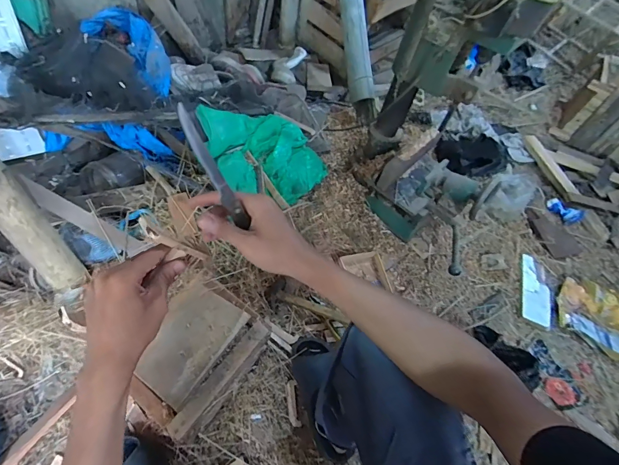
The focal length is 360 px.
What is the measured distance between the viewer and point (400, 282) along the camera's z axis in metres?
1.03

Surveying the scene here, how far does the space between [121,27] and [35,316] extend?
97.1 centimetres

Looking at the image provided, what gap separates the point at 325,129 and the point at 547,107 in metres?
1.18

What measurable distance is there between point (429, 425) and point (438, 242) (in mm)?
725

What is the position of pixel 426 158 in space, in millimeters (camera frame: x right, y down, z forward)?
(331, -213, 1079)

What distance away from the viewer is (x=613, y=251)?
4.124 ft

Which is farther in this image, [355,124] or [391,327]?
[355,124]

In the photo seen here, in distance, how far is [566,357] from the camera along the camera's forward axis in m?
1.00

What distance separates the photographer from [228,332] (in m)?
0.66

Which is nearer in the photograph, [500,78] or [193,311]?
[193,311]

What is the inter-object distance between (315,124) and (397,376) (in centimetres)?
89.4

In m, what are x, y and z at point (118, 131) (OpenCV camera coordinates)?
(-0.529, -0.278, 0.930)

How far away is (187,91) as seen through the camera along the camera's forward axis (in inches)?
46.50

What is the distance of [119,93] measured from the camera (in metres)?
0.88

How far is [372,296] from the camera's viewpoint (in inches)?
14.93

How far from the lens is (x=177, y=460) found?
0.71 m

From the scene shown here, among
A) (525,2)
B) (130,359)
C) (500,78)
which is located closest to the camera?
(130,359)

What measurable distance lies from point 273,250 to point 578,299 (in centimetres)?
110.2

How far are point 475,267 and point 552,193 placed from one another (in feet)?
1.58

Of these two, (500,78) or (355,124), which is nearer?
(355,124)

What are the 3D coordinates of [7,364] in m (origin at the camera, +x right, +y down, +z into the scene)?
(-0.667, 0.292, 0.717)

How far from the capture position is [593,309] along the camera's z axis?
3.599 ft

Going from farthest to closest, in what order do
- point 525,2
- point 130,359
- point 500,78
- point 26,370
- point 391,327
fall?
point 500,78, point 26,370, point 525,2, point 391,327, point 130,359
